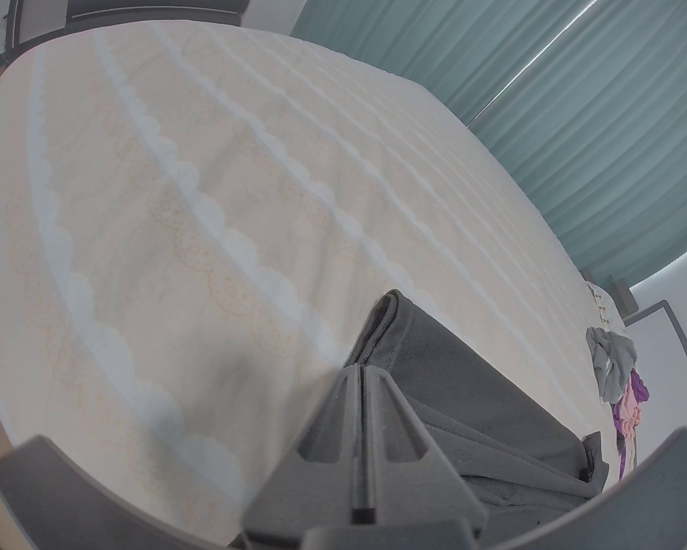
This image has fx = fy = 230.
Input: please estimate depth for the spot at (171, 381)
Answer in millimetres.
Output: 79 millimetres
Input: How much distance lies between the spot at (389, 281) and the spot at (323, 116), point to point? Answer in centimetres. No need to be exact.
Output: 20 centimetres
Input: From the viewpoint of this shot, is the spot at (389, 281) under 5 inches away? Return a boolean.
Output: false
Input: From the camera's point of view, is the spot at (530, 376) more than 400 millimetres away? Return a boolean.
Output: false
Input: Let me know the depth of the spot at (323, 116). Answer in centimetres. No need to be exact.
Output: 23 centimetres
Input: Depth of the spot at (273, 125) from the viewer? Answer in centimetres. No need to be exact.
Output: 18 centimetres
